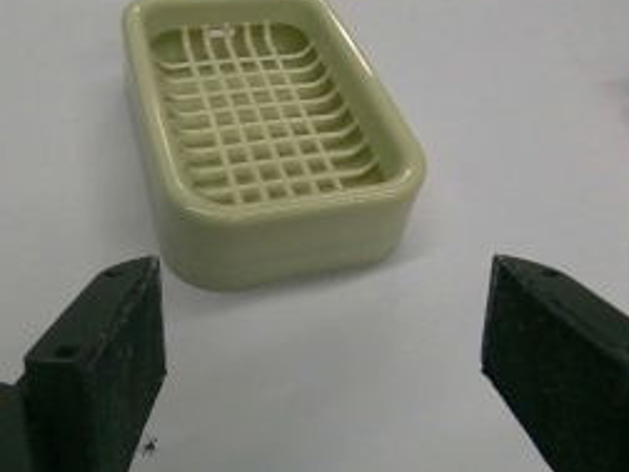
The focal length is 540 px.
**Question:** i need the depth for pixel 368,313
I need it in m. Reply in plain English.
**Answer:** 0.177 m.

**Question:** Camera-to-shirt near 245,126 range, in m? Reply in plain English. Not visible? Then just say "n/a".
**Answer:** n/a

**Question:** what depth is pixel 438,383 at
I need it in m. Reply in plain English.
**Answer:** 0.166 m.

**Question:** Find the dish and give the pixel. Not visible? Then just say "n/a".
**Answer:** 270,133

